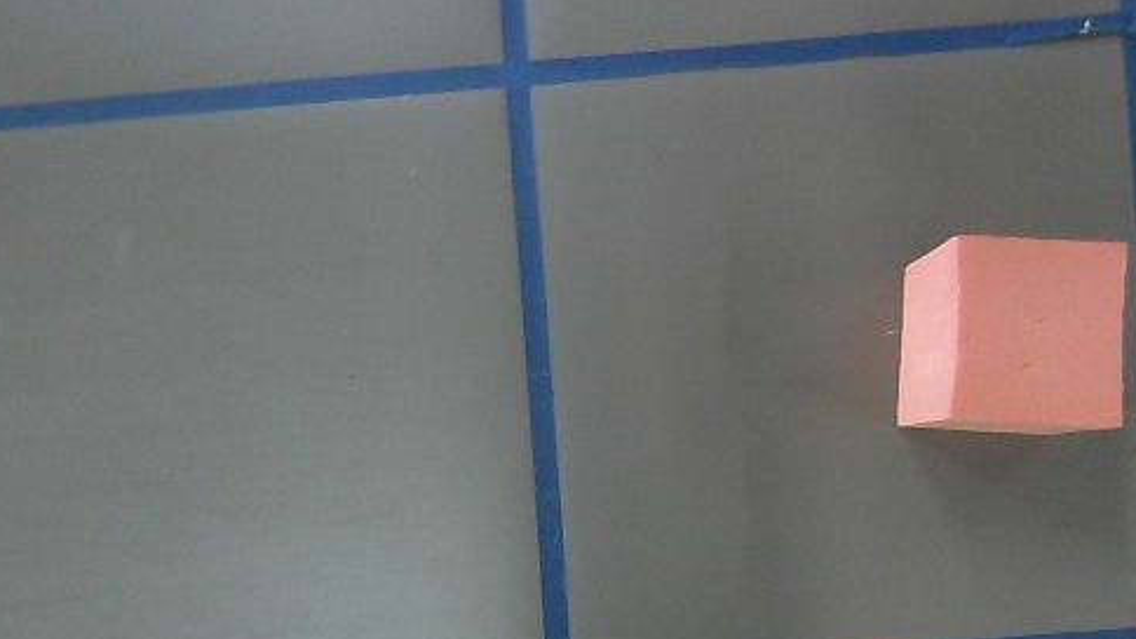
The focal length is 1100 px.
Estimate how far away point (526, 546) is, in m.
0.432
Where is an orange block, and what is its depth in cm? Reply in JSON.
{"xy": [1012, 323], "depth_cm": 37.5}
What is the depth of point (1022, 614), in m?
0.430
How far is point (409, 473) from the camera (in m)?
0.434
